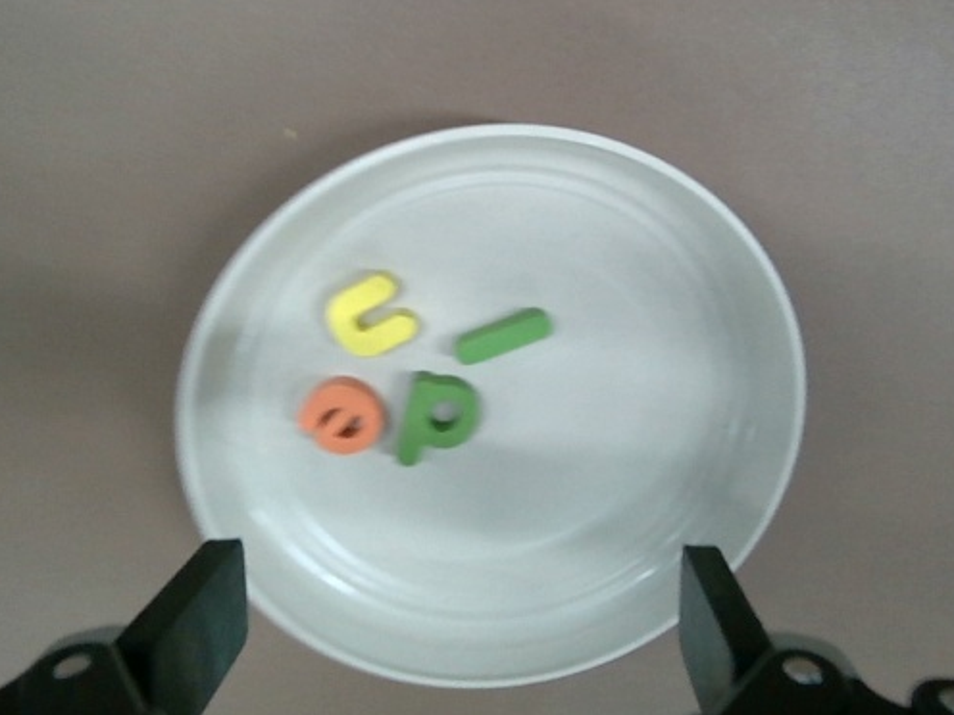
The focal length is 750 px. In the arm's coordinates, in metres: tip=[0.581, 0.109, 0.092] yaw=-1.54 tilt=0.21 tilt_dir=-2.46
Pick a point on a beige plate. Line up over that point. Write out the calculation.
Beige plate: pixel (706, 270)
Spot straight below the gripper: (449, 399)
Gap right in the image: about 0.085 m
Gap up in the image: about 0.041 m
Image right, in the arm's axes = (cos(yaw), sin(yaw)) = (cos(-1.54), sin(-1.54)) = (0.031, -1.000)
Image up, in the arm's axes = (-sin(yaw), cos(yaw)) = (1.000, 0.031)
Move = gap right * image right + gap up * image up = 0.085 * (0.031, -1.000) + 0.041 * (1.000, 0.031) = (0.044, -0.084) m
New position = tip + move = (0.581, 0.109) + (0.044, -0.084) = (0.625, 0.025) m
Length of the move = sqrt(0.044^2 + (-0.084)^2) = 0.095 m
Lined up before moving (within 0.02 m)? 0.095 >= 0.02, so no
